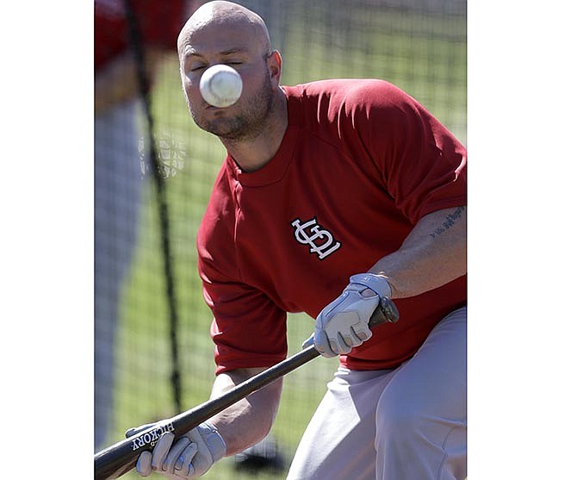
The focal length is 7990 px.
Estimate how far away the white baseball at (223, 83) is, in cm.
1466.0
